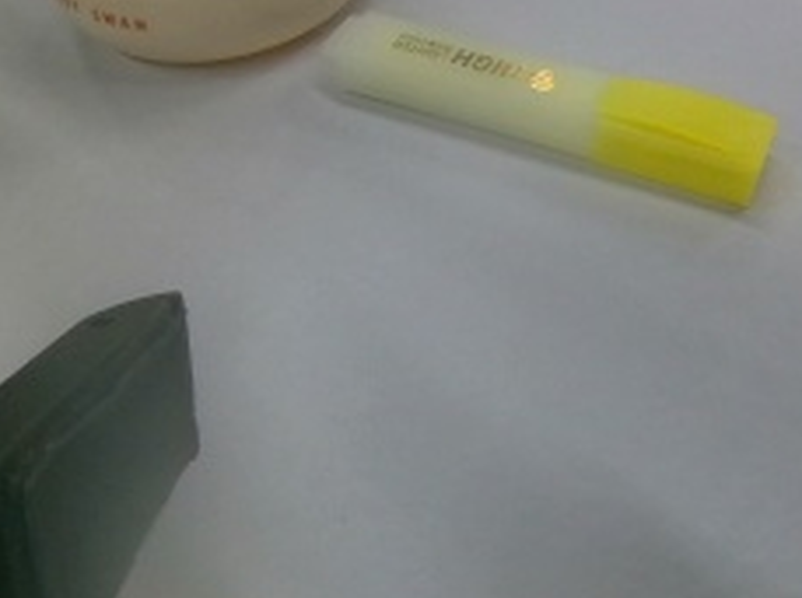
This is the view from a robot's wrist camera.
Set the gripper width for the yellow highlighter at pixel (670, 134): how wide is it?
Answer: 2.1 cm.
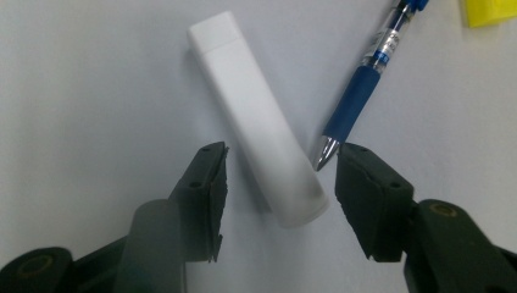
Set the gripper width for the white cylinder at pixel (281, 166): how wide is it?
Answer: 2.1 cm.
